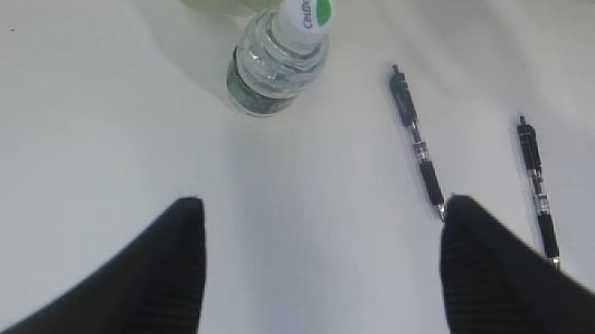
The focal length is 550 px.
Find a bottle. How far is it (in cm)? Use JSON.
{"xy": [281, 53], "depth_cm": 33.8}
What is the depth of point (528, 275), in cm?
8.6
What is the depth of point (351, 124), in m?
0.492
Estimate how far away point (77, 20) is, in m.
0.450
